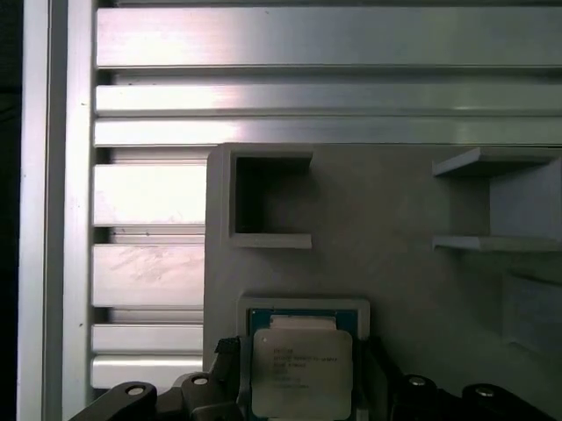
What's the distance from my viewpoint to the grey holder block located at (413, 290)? 6.4 in
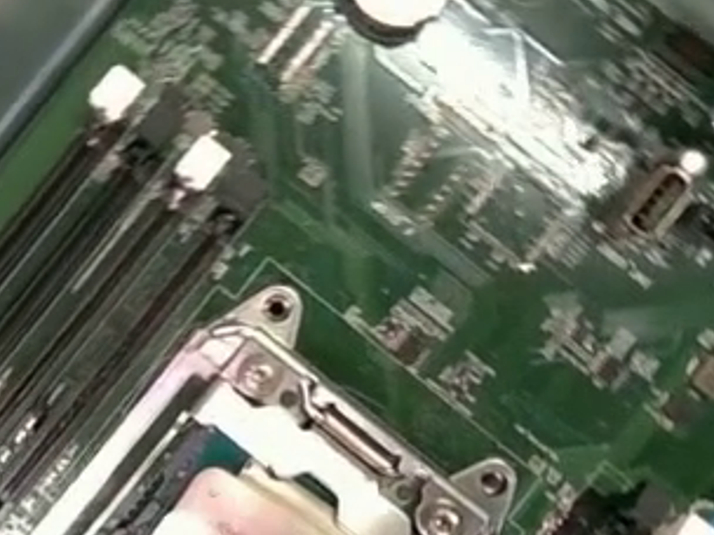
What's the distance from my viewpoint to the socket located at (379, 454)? 7.3 in
